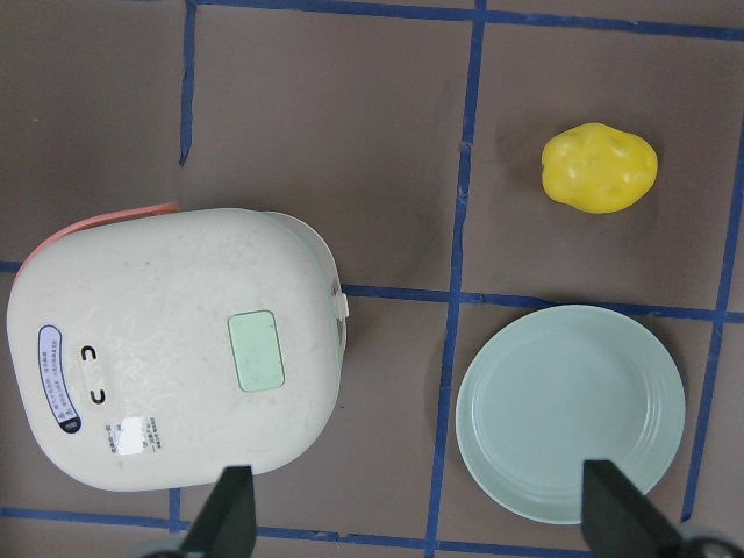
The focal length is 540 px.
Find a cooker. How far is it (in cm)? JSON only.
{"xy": [174, 349], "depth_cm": 29.9}
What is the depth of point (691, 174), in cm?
46.2
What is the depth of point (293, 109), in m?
0.46
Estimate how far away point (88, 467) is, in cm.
31.3
